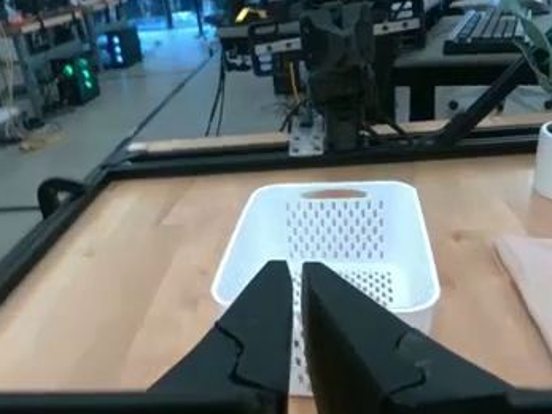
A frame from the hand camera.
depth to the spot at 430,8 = 49.3 inches
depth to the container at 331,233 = 19.8 inches
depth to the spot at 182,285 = 20.4 inches
